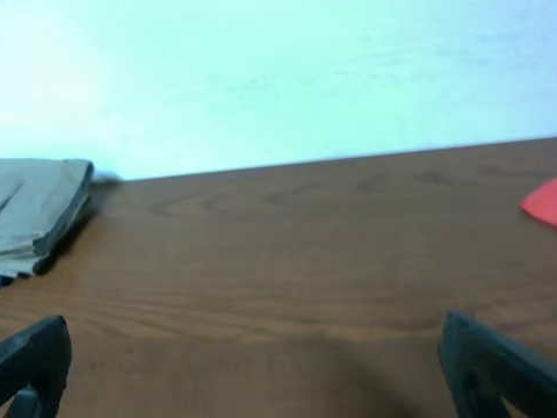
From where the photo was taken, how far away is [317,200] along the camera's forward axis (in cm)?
54.1

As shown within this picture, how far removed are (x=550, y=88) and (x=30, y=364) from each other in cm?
64.0

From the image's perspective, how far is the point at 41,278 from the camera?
1.671 feet

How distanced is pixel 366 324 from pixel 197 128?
41.5 centimetres

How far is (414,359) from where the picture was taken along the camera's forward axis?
1.068ft

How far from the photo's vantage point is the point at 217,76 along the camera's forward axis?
562 millimetres

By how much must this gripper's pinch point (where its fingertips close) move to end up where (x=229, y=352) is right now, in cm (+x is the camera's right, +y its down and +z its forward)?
(-4.1, 10.4, 26.7)

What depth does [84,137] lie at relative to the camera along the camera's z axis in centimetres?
65.5

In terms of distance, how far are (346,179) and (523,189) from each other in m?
0.220

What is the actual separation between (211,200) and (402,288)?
1.060 ft

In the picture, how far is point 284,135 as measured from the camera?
1.992ft

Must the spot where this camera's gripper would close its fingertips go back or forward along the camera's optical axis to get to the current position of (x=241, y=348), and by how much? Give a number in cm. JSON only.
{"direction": "forward", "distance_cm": 26.7}

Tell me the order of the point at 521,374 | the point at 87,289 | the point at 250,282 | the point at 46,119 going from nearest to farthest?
1. the point at 521,374
2. the point at 250,282
3. the point at 87,289
4. the point at 46,119

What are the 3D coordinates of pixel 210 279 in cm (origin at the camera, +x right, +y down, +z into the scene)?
(-8.2, 8.4, 44.8)

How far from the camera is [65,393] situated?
0.353 meters

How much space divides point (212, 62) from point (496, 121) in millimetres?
418

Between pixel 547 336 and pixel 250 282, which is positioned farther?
pixel 250 282

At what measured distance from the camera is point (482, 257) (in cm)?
40.3

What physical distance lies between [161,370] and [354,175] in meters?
0.376

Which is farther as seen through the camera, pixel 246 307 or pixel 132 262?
pixel 132 262

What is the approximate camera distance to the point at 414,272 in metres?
0.403

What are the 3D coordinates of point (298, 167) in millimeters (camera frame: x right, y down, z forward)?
(32, -68, 627)

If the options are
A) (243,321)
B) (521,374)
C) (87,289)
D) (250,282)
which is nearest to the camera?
(521,374)

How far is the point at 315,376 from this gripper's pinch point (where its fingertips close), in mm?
259

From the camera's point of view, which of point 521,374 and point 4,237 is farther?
point 4,237

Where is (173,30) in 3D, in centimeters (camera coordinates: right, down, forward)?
(-15.2, -25.7, 53.1)

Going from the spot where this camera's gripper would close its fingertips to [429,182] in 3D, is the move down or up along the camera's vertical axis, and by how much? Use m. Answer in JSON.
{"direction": "up", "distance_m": 0.070}
